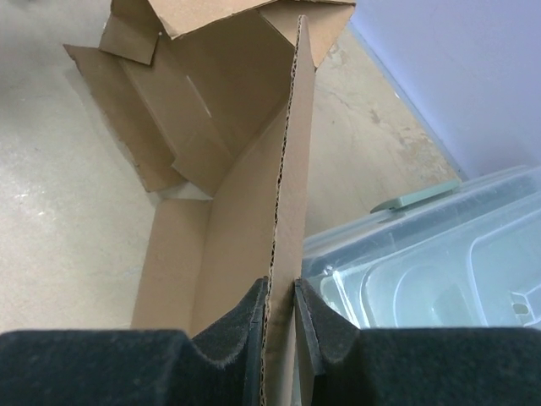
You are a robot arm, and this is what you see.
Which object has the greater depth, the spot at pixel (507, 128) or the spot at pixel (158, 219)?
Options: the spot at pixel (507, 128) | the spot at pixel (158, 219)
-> the spot at pixel (507, 128)
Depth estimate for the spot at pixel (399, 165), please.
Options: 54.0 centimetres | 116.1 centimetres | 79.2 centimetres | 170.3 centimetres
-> 54.0 centimetres
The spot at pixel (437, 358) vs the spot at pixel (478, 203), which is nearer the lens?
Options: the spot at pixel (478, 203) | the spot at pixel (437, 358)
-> the spot at pixel (437, 358)
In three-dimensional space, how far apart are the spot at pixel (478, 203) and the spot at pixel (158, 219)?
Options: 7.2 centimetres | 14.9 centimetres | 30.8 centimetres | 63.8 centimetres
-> 30.8 centimetres
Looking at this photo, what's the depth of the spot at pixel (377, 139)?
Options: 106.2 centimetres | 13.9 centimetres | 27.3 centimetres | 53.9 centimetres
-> 53.9 centimetres
